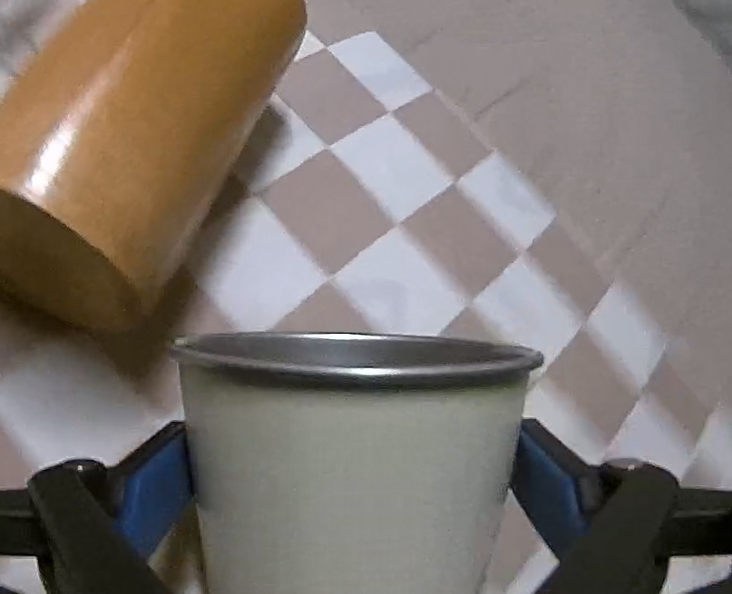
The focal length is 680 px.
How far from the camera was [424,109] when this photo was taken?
28.9 centimetres

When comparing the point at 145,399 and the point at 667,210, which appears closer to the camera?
the point at 145,399

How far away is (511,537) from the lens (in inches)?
8.48

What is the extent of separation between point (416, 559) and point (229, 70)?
136mm

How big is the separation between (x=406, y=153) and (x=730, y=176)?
412 millimetres

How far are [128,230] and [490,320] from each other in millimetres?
151

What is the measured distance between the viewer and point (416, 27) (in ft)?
1.430

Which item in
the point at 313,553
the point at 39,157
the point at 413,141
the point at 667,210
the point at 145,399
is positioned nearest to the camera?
the point at 313,553

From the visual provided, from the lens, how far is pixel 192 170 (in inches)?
6.58

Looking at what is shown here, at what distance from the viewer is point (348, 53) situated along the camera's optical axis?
0.286 metres

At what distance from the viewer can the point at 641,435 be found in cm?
26.5

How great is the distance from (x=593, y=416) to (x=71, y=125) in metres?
0.215

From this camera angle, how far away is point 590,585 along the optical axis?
65mm

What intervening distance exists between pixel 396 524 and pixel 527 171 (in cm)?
34.5

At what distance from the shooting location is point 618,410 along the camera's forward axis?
0.869ft

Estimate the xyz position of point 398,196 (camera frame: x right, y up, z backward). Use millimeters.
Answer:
(13, 39, -263)

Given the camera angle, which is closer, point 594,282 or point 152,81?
point 152,81

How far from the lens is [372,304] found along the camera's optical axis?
239 millimetres

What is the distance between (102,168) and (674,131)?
51.2 cm

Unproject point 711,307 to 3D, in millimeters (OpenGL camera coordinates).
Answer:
(252, -10, -448)

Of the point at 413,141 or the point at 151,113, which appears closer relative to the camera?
the point at 151,113

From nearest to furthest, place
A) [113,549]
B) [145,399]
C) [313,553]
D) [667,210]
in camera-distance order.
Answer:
[113,549] < [313,553] < [145,399] < [667,210]

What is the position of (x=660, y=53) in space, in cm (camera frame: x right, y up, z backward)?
(28.5, 23.1, -57.7)
